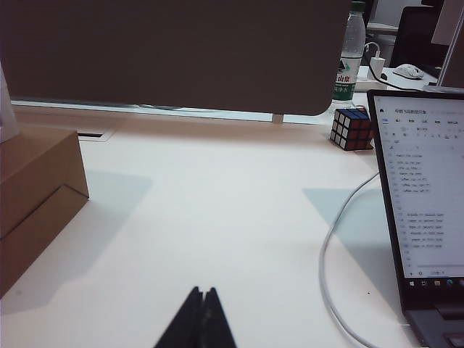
Operator: How far forward along the approach axis does the laptop at <417, 126> sit relative to the gripper's fingertips? Report lengths in centimeters. No need to be exact.
Robot: 26 cm
Operator: Please say whether the laptop at <417, 126> lies to the right of the robot's hand.
Robot: Yes
